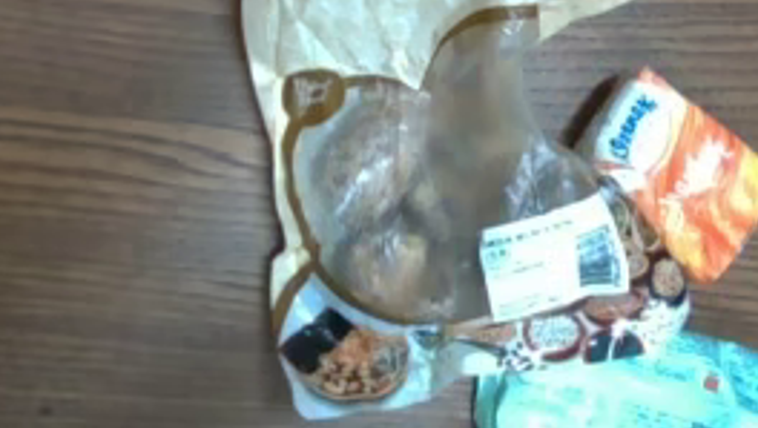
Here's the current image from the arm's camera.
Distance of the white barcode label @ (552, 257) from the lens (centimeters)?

I'd say 30.9 cm.

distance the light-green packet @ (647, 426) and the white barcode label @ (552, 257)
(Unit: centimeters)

Estimated: 8.3 cm.

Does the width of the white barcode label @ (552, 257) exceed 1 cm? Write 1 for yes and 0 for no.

1

